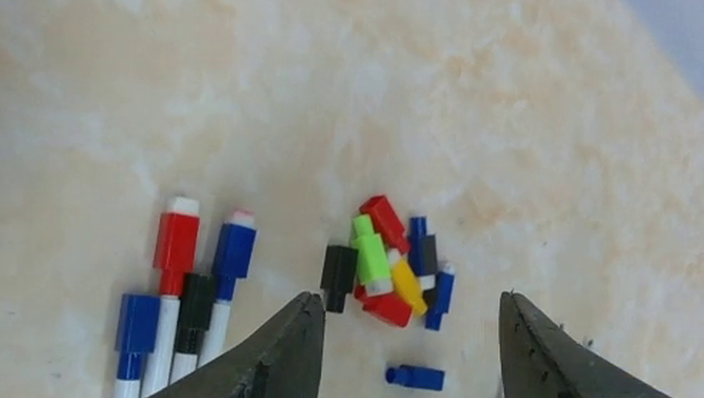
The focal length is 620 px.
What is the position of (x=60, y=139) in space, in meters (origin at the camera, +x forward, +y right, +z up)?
(0.247, -0.110, 0.022)

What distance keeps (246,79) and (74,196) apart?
0.093 metres

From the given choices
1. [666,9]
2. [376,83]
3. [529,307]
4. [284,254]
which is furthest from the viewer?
[666,9]

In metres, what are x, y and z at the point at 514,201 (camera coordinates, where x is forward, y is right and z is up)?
(0.409, 0.110, -0.002)

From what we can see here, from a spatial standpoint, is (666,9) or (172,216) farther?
(666,9)

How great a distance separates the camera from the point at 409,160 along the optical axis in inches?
13.96

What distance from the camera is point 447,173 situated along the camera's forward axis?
1.221ft

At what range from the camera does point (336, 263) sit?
30.7 cm

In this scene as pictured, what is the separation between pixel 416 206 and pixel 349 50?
0.094 metres

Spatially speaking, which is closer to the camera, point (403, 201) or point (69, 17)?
point (69, 17)

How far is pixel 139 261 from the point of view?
26.0 centimetres

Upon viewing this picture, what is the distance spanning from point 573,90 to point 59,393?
392mm

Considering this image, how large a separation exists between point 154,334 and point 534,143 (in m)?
0.288

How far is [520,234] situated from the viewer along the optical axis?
16.15 inches

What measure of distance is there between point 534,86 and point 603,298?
0.176 m

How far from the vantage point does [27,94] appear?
0.241m

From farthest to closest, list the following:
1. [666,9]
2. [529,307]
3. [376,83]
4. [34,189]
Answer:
[666,9] > [376,83] > [34,189] > [529,307]

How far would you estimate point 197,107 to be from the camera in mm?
281

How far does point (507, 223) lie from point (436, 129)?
0.279ft

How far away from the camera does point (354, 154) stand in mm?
331

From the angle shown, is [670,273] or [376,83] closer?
[376,83]

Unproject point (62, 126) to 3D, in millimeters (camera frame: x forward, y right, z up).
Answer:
(247, -110, 27)

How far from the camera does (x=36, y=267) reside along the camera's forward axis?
0.237 meters
